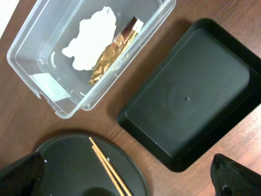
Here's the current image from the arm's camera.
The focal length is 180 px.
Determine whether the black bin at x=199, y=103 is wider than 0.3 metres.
nope
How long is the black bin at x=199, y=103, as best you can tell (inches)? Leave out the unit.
11.2
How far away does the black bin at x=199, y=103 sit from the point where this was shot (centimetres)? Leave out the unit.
38.0
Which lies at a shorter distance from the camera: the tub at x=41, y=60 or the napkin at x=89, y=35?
napkin
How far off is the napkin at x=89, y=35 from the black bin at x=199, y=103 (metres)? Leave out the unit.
0.271
